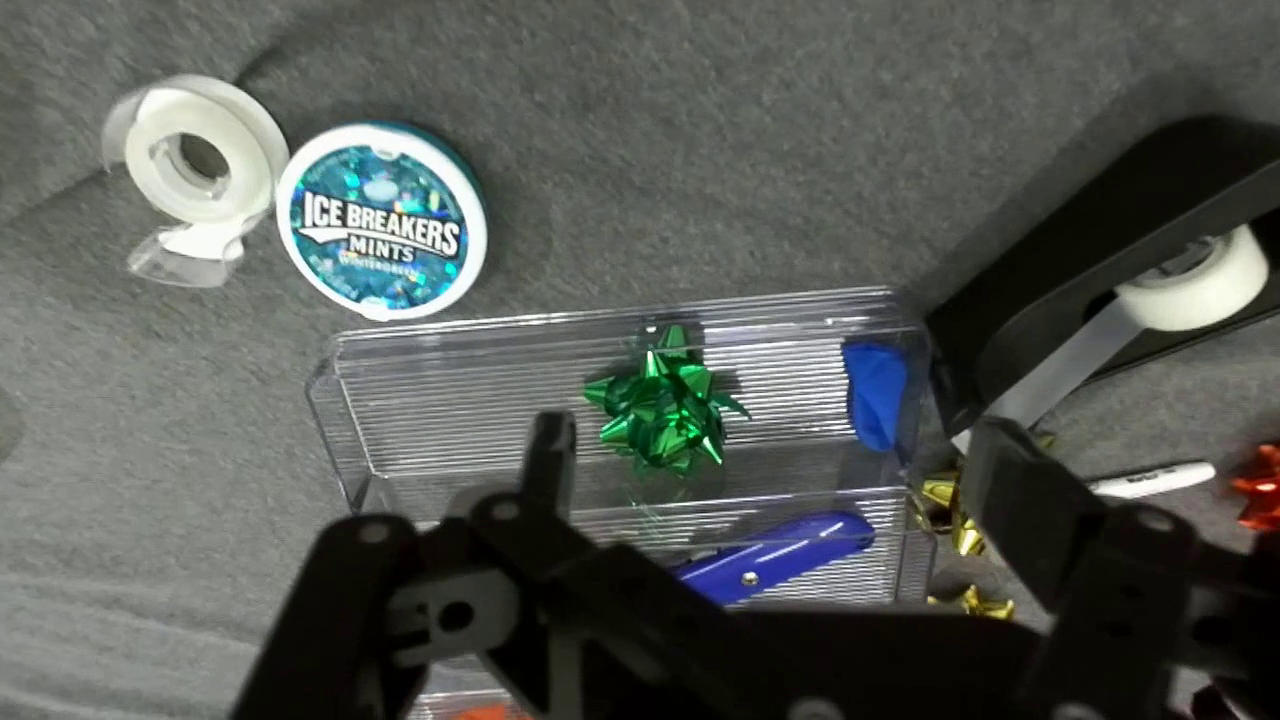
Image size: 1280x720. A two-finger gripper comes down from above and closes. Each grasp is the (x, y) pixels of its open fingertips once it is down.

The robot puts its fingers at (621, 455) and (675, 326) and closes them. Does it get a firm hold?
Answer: Yes

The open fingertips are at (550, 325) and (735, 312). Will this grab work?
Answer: No

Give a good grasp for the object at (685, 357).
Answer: [[562, 403], [736, 389]]

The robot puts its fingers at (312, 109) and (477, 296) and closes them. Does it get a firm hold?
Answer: Yes

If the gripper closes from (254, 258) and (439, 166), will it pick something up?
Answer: No

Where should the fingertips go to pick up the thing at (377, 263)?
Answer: [[271, 200], [507, 241]]

